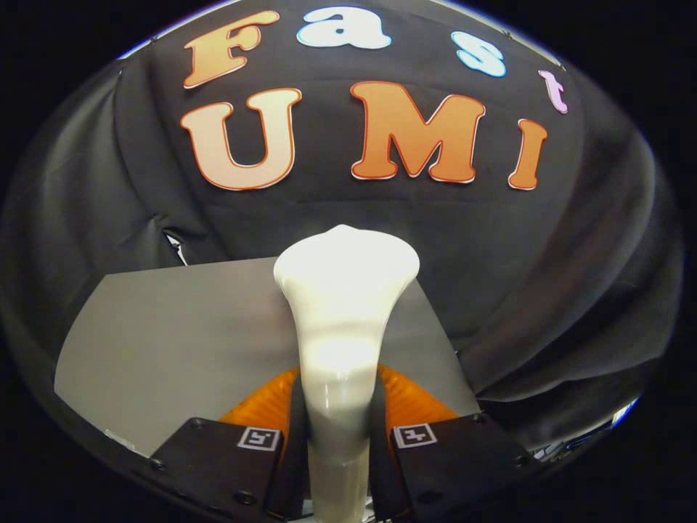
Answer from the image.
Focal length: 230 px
* **proximity winner the point at (477, 112) vs the grey tabletop near (171, 341):** the grey tabletop near (171, 341)
* **farther object (the point at (152, 339) | the point at (488, 203)):** the point at (488, 203)
* **the point at (307, 167) z distance from camera:** 591 millimeters
